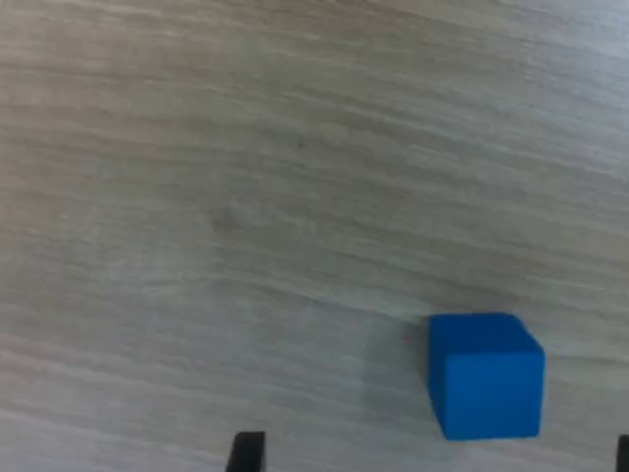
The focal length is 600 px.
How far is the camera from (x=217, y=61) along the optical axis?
156 millimetres

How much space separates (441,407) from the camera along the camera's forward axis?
164 mm

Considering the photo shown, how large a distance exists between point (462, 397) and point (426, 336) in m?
0.03

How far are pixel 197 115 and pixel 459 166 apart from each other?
0.237 ft

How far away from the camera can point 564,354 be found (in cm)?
18.3

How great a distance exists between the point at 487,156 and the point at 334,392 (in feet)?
0.27

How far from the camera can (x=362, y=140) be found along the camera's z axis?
0.16m

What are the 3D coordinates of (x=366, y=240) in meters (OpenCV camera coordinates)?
(0.015, 0.001, 0.171)

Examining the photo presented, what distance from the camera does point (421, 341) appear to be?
0.18 meters

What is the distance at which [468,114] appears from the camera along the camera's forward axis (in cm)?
16.1

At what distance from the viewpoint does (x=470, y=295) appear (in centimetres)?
17.6

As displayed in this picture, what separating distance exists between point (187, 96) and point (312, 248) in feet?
0.17

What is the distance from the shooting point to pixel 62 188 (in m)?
0.17

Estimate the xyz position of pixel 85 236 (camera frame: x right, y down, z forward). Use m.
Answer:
(-0.064, 0.000, 0.169)

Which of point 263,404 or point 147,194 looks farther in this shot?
point 263,404

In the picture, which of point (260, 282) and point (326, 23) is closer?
point (326, 23)

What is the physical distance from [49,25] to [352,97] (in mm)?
78

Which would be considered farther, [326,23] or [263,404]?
[263,404]

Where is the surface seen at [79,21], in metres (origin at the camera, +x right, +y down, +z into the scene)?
(-0.059, -0.054, 0.152)

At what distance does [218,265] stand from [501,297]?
8.3cm

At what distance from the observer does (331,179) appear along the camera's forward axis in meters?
0.17
